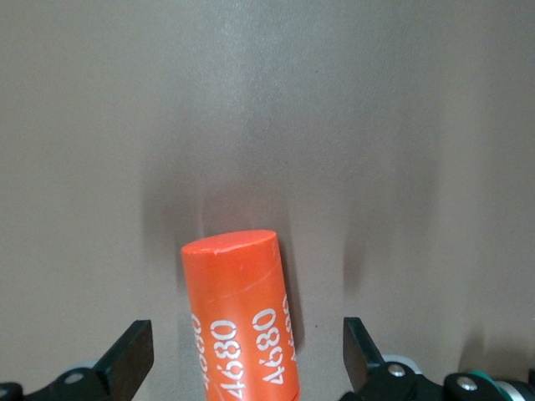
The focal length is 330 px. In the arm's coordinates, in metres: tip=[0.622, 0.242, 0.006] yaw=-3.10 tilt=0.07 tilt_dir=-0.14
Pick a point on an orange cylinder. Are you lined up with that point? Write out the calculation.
Orange cylinder: pixel (238, 317)
Spot straight below the gripper: (249, 326)
Error right in the image ≈ -0.001 m
Error up in the image ≈ 0.015 m
Image right, in the arm's axes = (cos(yaw), sin(yaw)) = (cos(-3.10), sin(-3.10)) = (-0.999, -0.042)
Image up, in the arm's axes = (-sin(yaw), cos(yaw)) = (0.042, -0.999)
Move = error right × image right + error up × image up = -0.001 × (-0.999, -0.042) + 0.015 × (0.042, -0.999) = (0.002, -0.015) m
Target = tip + move = (0.622, 0.242) + (0.002, -0.015) = (0.624, 0.227) m
Length of the move = √(0.002² + (-0.015)²) = 0.015 m
Lined up (within 0.02 m)? 0.015 < 0.02, so yes
